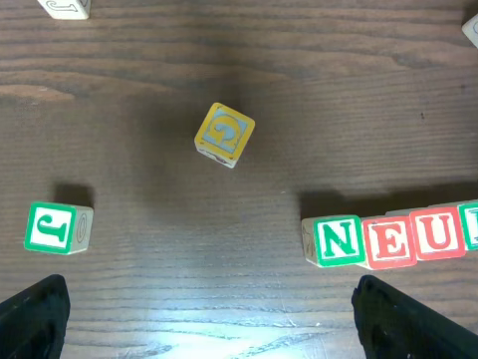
Query: Sweeping sideways from the photo's centre, which direction gets you to the edge without ever passing the pale-sided cube seen at (59, 223), left or right?
Result: Right.
Query: If this photo were flipped left to right, would the yellow-faced cube seen at (227, 128) appear to the right or left of the pale-sided cube seen at (59, 223)?
Result: Left.
Query: If objects were handed over in order from the top of the image to the bottom, which of the pale-sided cube seen at (59, 223) or the yellow-faced cube seen at (227, 128) would be handed over first?
Result: The yellow-faced cube.
